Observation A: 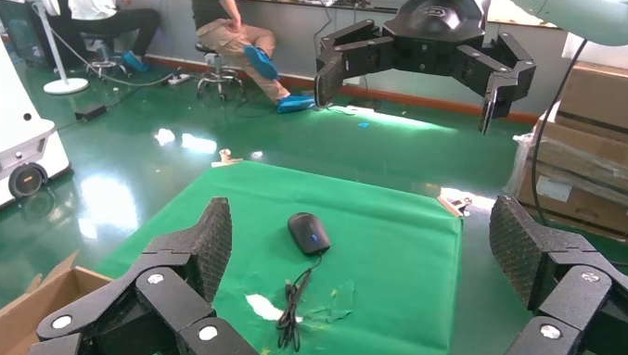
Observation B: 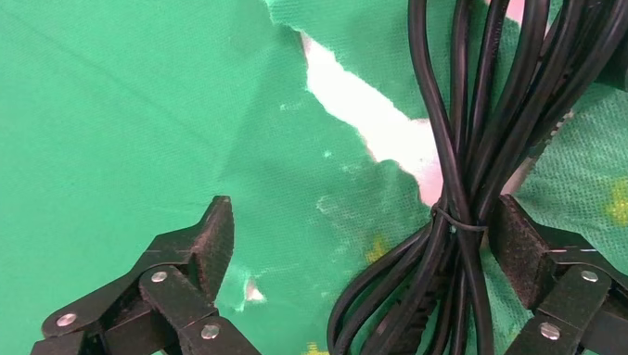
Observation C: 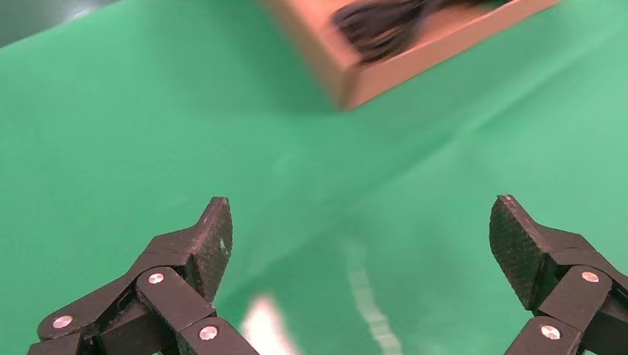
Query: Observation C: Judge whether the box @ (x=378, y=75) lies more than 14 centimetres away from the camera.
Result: Yes.
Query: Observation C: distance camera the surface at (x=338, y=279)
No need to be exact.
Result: Depth: 27 centimetres.
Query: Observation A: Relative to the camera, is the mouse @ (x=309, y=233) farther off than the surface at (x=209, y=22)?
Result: No.
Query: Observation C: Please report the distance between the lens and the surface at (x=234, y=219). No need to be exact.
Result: Its depth is about 28 centimetres.
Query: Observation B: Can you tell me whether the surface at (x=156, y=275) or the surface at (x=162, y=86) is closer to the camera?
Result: The surface at (x=156, y=275).
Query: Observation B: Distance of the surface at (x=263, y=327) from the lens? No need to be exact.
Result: The camera is 21 centimetres from the surface at (x=263, y=327).
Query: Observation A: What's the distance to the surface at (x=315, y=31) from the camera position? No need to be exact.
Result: Around 304 centimetres.
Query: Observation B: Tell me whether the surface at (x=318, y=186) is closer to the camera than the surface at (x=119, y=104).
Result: Yes.
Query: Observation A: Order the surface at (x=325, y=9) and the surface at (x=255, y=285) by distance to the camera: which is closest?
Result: The surface at (x=255, y=285) is closest.
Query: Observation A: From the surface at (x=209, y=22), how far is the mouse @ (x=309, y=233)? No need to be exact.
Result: They're about 250 centimetres apart.
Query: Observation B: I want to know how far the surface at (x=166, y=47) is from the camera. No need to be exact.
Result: Looks like 21 centimetres.
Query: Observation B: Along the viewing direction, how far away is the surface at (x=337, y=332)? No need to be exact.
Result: Depth: 18 centimetres.
